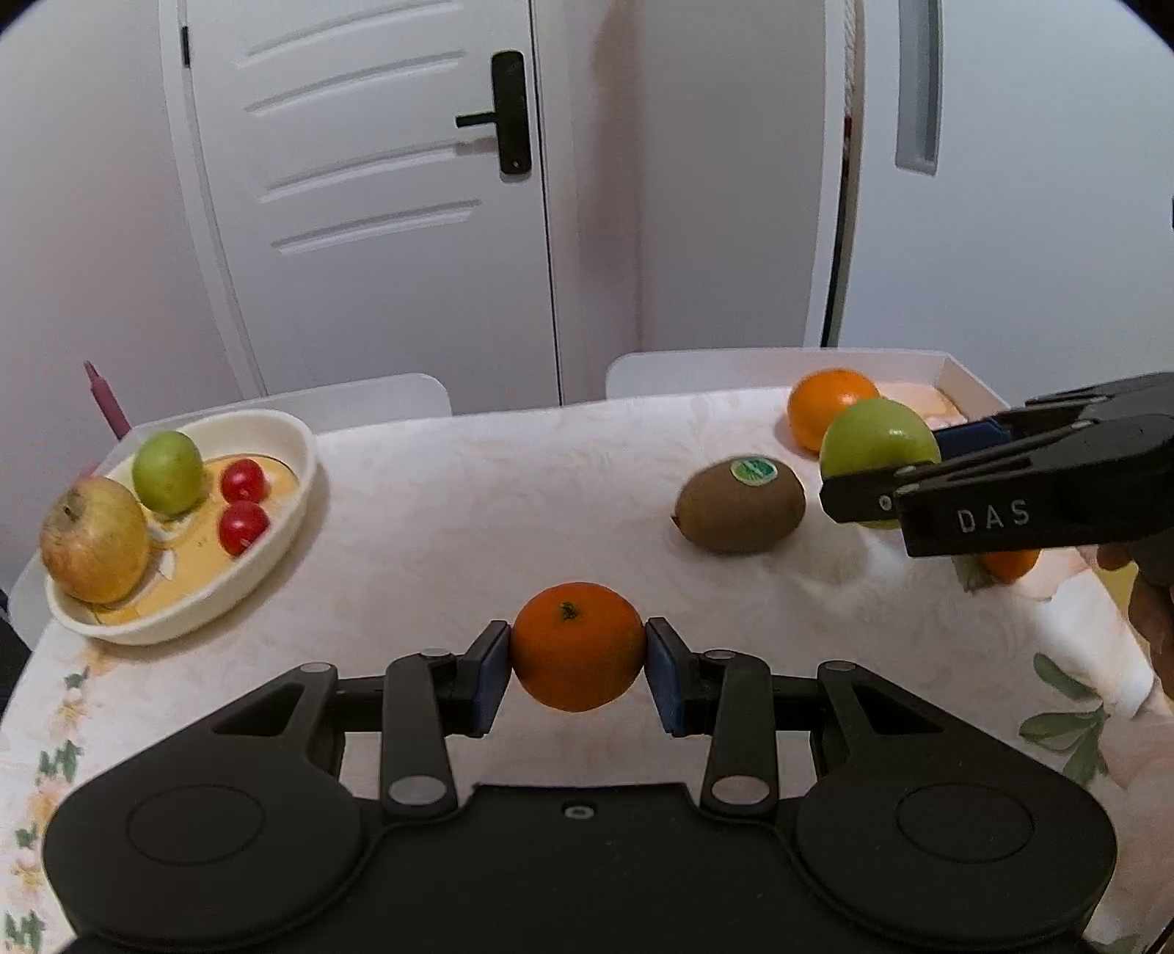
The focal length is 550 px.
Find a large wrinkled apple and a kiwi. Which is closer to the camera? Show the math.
Large wrinkled apple: pixel (108, 538), depth ≈ 20.9 cm
Kiwi: pixel (739, 505), depth ≈ 24.2 cm
Compare the depths: 20.9 < 24.2
Closer to the camera: large wrinkled apple
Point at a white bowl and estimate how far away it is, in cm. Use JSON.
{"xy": [279, 435], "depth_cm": 32.4}
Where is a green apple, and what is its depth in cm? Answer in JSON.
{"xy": [169, 465], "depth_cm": 26.8}
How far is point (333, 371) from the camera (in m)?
1.232
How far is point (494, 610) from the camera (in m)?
0.241
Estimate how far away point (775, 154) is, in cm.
39.6
